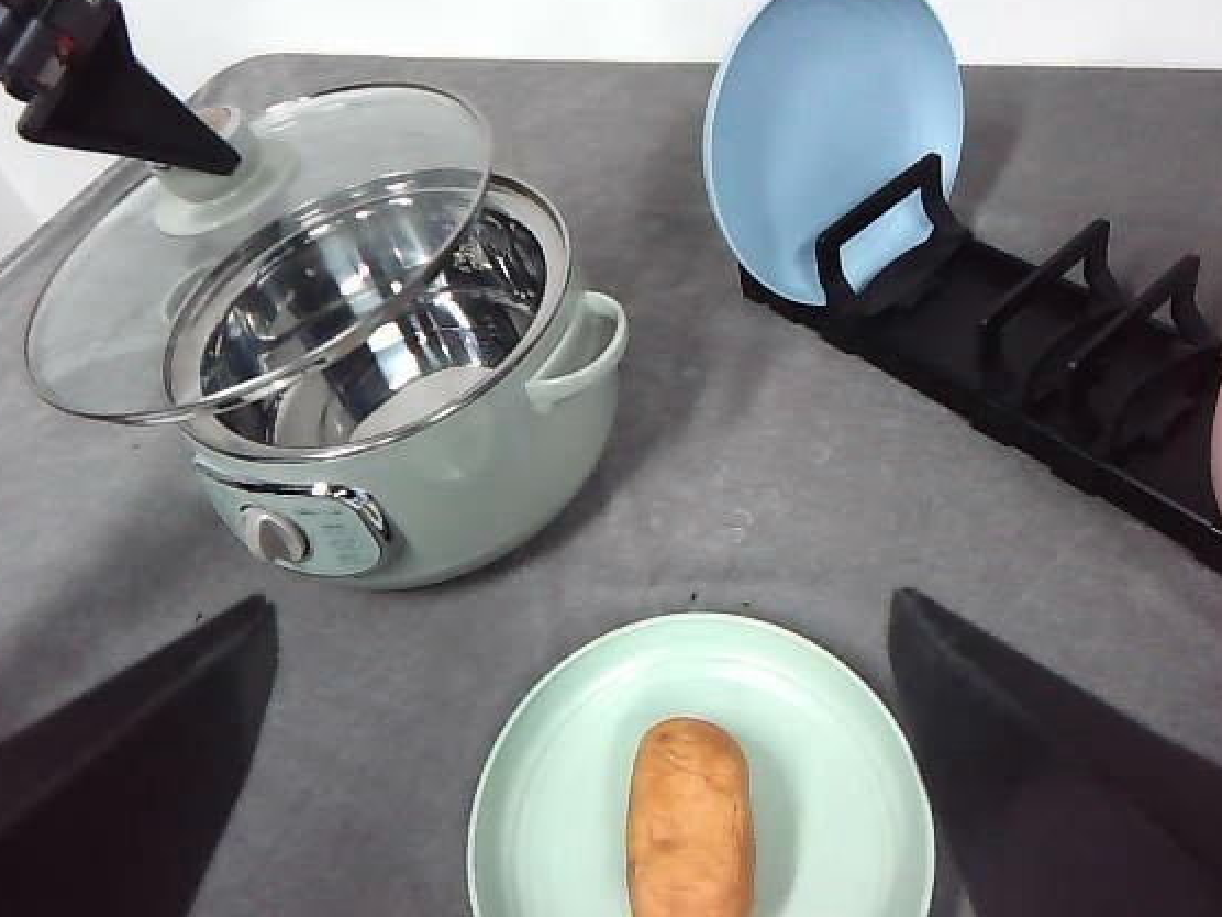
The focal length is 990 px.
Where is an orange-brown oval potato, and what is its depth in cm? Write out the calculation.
Position in the image: (691, 814)
Edges: (627, 816), (750, 816)
Span in the image = 750 - 627 = 123 px
Real span ≈ 5.0 cm
Depth = focal length * real span / span in the image = 990 * 5.0 / 123 = 40.2 cm
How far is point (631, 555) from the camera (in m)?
0.562
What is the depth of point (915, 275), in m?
0.634
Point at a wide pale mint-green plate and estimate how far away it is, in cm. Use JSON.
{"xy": [546, 788], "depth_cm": 47.1}
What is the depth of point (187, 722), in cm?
9.9
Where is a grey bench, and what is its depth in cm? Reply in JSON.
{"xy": [741, 500], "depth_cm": 57.1}
